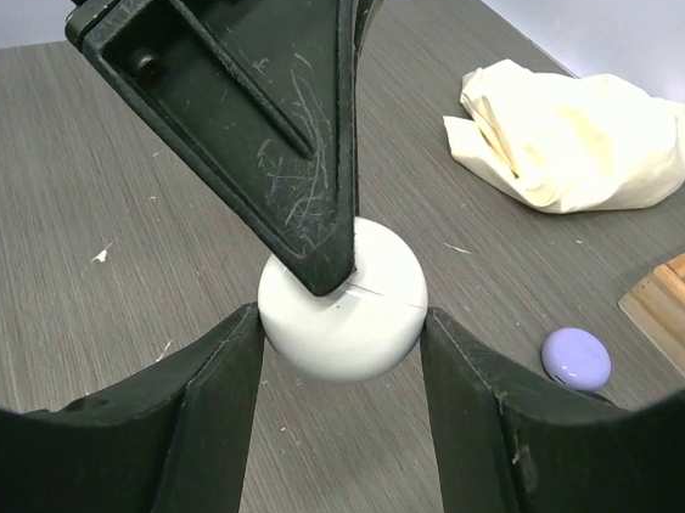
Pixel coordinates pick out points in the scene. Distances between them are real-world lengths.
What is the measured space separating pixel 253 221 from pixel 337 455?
227mm

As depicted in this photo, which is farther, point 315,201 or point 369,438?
point 369,438

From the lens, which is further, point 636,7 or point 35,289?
point 636,7

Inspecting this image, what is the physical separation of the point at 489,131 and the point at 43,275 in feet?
1.377

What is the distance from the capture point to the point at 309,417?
0.315m

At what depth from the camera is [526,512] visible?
0.212 ft

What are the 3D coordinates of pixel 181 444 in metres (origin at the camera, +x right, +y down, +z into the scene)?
(-0.027, 0.031, 0.079)

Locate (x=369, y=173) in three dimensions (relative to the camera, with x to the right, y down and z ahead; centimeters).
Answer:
(2.6, -8.1, 46.5)

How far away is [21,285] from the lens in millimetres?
349

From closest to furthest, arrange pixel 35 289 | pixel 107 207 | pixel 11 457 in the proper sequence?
pixel 11 457 → pixel 35 289 → pixel 107 207

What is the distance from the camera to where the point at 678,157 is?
1.497ft

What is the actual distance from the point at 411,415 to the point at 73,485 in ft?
0.961

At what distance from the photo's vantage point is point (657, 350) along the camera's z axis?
378 millimetres

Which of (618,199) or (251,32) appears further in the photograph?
(618,199)

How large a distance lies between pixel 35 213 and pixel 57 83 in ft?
0.594

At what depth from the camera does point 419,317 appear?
133mm

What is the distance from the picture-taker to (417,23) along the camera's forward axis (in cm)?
66.2

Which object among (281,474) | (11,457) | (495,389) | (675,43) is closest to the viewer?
(11,457)

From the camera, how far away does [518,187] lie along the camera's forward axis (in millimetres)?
448

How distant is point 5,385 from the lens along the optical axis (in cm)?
30.5

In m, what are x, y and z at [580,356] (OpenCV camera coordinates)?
(0.174, 0.073, 0.343)

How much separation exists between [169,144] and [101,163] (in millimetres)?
365

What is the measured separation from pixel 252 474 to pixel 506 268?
0.865 ft
